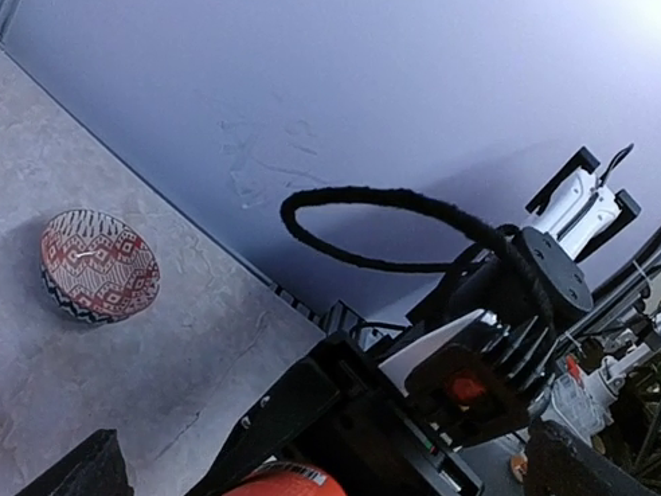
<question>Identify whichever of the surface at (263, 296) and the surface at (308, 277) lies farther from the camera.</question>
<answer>the surface at (308, 277)</answer>
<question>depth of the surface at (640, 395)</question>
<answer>around 3276 millimeters</answer>
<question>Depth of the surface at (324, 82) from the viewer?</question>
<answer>around 586 millimeters</answer>
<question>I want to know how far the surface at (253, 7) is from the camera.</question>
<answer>around 559 millimeters</answer>
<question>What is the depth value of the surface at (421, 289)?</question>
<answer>around 686 millimeters</answer>
